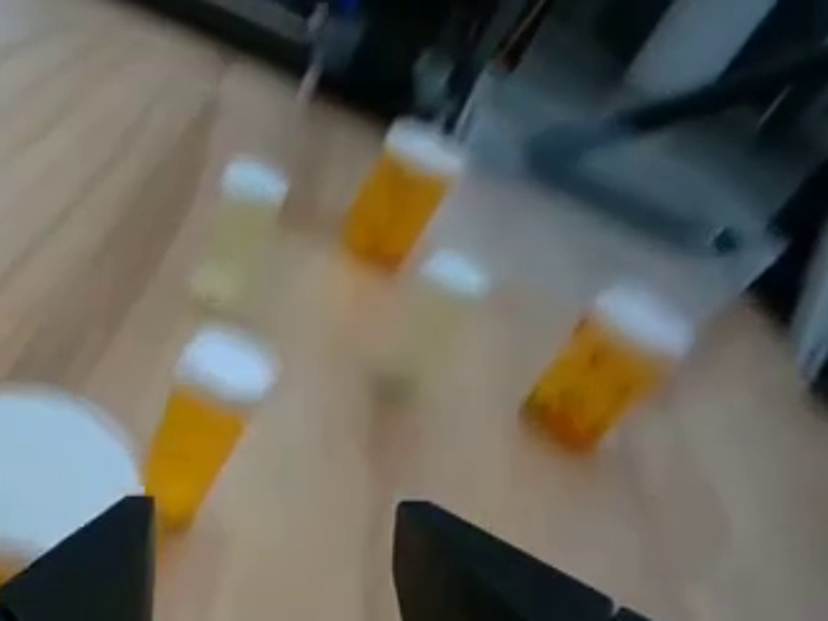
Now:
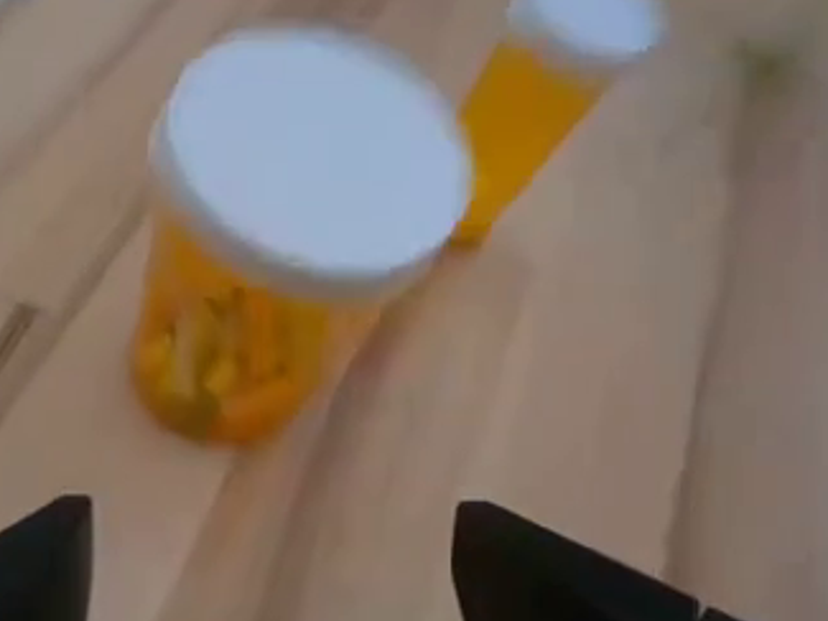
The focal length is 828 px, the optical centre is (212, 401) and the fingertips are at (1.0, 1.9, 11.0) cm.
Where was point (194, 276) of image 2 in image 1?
out of view
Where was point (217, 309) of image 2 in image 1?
out of view
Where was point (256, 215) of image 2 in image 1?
out of view
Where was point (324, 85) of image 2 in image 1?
[42, 428]
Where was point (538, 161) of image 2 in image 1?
[214, 468]
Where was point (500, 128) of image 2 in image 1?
[186, 448]
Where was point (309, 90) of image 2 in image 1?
[31, 433]
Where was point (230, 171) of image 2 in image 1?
out of view
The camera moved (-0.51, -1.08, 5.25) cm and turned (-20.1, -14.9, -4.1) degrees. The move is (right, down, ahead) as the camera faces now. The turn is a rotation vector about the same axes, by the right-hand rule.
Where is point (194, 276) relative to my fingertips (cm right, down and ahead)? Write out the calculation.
In image 1: out of view, so can't triangulate
Depth by eye ≈ 12.8 cm
Right of the camera = (x - centre x) · depth / focal length = (194 - 212) · 12.8 / 828 = -0.3 cm
Down from the camera = (y - centre y) · depth / focal length = (276 - 401) · 12.8 / 828 = -1.9 cm
From the fingertips = (right, down, depth) - fingertips = (-0.3, -1.9, 12.8) - (1.0, 1.9, 11.0) = (-1.3, -3.8, 1.8) cm
Between the fingers? no
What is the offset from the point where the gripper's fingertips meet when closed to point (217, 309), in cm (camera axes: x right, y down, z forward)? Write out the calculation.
In image 1: out of view, so can't triangulate
Depth by eye ≈ 13.1 cm
Right of the camera = (x - centre x) · depth / focal length = (217 - 212) · 13.1 / 828 = 0.1 cm
Down from the camera = (y - centre y) · depth / focal length = (309 - 401) · 13.1 / 828 = -1.5 cm
From the fingertips = (right, down, depth) - fingertips = (0.1, -1.5, 13.1) - (1.0, 1.9, 11.0) = (-0.9, -3.4, 2.1) cm
Between the fingers? no
